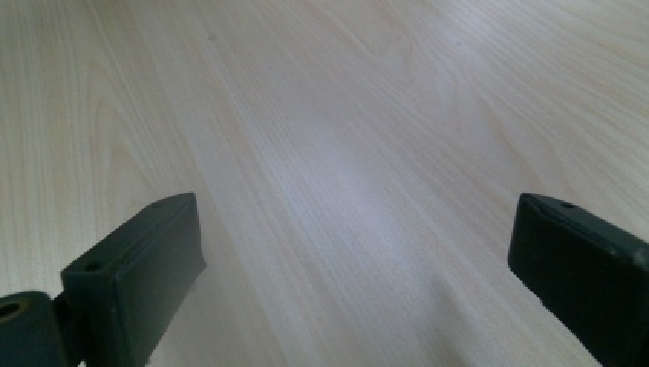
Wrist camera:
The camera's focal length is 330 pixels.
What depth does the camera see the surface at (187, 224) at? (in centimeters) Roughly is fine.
9 cm
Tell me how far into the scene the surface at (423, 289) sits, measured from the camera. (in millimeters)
137 mm
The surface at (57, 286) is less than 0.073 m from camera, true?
no
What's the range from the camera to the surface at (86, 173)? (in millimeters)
178 mm
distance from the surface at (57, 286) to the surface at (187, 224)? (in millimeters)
112 mm
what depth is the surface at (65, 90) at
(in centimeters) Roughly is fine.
21 cm
